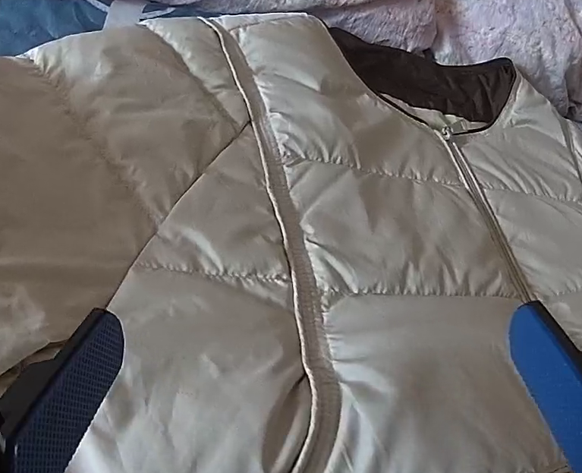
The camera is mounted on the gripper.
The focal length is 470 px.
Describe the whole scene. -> A pale, shiny quilted jacket with a dark lining at the neck is spread out on soft fabric. A zip runs down its front, and a long raised strip runs beside it. Two gripper fingers, one dark and one blue, reach in from the lower left and lower right.
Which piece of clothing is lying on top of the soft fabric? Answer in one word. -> Jacket
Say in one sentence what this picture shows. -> It shows a light-coloured padded jacket laid out flat, with the two fingers of a gripper in front of it.
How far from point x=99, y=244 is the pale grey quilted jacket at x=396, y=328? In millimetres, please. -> 125
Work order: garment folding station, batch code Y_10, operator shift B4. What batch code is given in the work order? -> Y_10
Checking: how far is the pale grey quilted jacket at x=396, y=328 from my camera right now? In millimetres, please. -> 184
